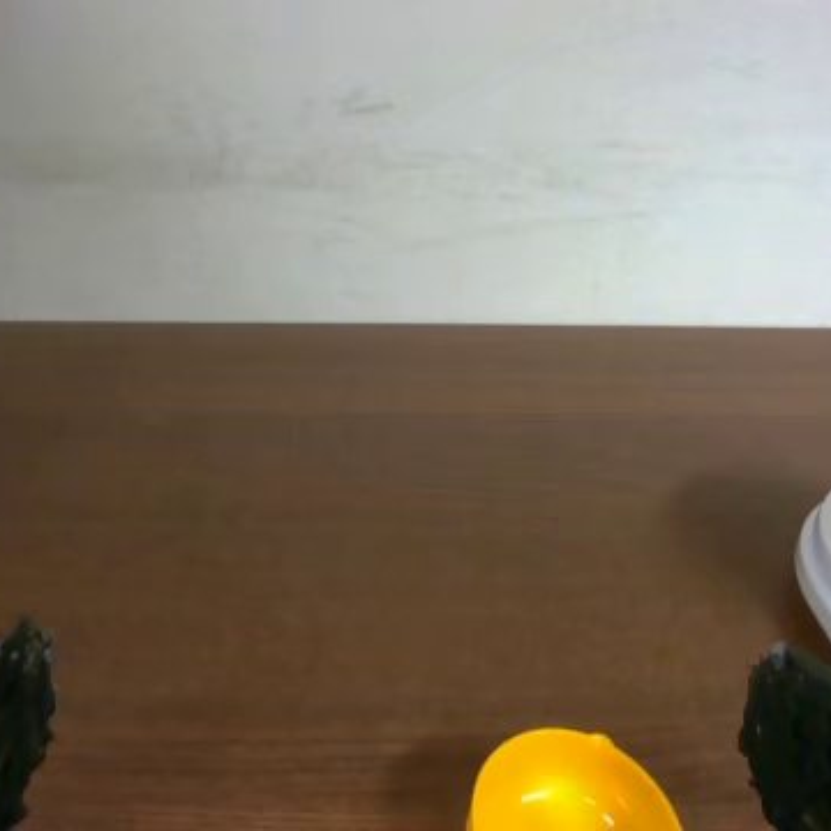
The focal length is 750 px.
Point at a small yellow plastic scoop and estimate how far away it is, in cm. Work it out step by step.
Pixel: (562, 783)
Edge pixels: (476, 780), (652, 780)
Span in pixels = 652 - 476 = 176 px
Actual span ≈ 5.7 cm
Depth = focal length · actual span / span in pixels = 750 · 5.7 / 176 = 24.3 cm
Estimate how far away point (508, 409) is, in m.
0.507
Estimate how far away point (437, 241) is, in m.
0.599
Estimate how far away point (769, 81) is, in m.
0.534
